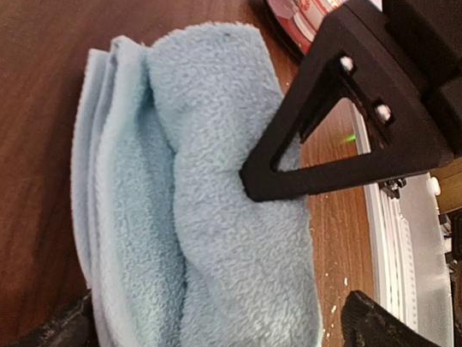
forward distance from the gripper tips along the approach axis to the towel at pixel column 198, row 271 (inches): 0.7
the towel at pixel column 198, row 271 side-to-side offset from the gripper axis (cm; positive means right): -1.0
